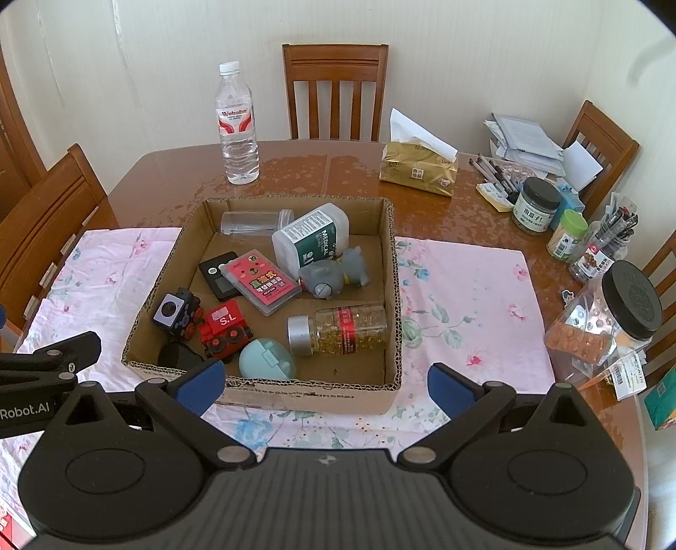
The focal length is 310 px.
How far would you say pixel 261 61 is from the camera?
0.962 metres

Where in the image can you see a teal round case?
(265, 359)

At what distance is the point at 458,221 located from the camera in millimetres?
464

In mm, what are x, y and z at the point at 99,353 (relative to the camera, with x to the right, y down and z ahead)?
(-130, 35, 140)

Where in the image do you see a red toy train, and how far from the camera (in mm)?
[222, 323], 304 mm

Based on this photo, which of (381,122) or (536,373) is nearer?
(536,373)

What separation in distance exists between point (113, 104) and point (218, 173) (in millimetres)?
1155

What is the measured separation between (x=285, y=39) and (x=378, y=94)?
418 millimetres

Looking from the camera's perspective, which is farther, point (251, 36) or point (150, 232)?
point (251, 36)

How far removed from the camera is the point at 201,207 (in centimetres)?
38.6

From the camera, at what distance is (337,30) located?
858mm

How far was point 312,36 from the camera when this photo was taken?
88.3cm

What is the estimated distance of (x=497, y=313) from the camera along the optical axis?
359mm

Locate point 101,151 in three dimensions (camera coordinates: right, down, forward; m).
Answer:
(-1.235, -0.754, 1.250)

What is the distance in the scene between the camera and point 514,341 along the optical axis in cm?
33.3

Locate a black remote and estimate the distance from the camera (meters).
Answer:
(217, 275), 0.362 meters

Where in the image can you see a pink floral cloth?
(464,296)

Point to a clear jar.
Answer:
(254, 221)

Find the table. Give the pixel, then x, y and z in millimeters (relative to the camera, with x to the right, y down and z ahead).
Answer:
(168,177), at (-330, -233, 560)

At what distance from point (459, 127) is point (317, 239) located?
1168 millimetres

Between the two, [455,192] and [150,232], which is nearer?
[150,232]

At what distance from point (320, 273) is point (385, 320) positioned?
82 millimetres

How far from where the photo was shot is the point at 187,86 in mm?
1029
